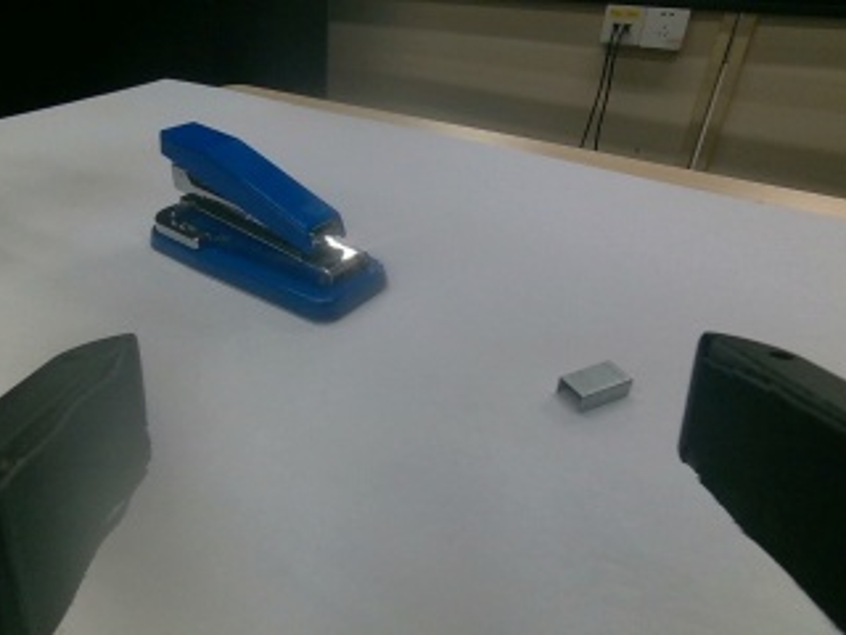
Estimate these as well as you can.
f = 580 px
Input: will need to grip the stapler at pixel (x=252, y=231), how wide is it
(in mm)
Output: 57 mm
Input: Given the stapler at pixel (x=252, y=231) and the small grey block, return the one closer to the camera.
Output: the small grey block
Input: What's the straight distance from the small grey block at pixel (x=598, y=384) over to the stapler at pixel (x=252, y=231), in mm?
Output: 168 mm
